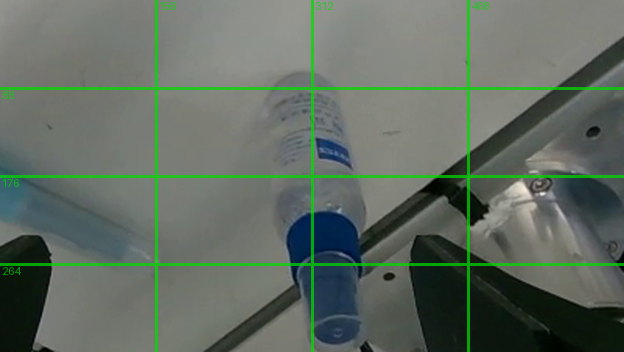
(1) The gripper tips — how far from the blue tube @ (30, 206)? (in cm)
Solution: 17 centimeters
